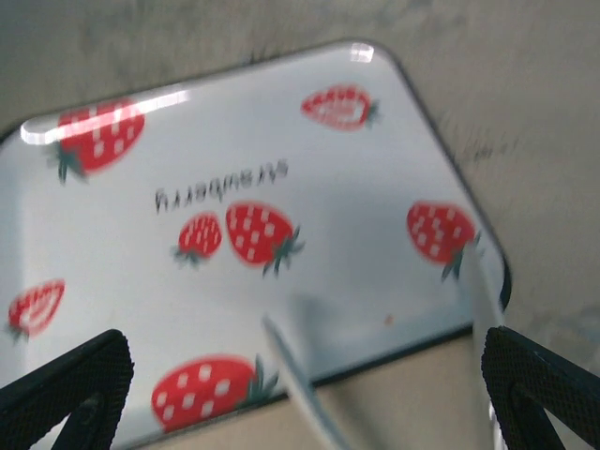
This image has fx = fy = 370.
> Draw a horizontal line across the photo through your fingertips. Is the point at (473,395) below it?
Yes.
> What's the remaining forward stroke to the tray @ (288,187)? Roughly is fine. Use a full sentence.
Only counting the approach direction, the tray @ (288,187) is forward of the fingertip plane by 20 centimetres.
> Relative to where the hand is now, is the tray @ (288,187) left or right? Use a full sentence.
With the gripper as reference, the tray @ (288,187) sits to the left.
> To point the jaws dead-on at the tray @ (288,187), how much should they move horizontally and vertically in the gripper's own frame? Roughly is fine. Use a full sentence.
It's 1 centimetre left and 4 centimetres down in the gripper's frame.
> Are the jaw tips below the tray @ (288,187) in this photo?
Yes.
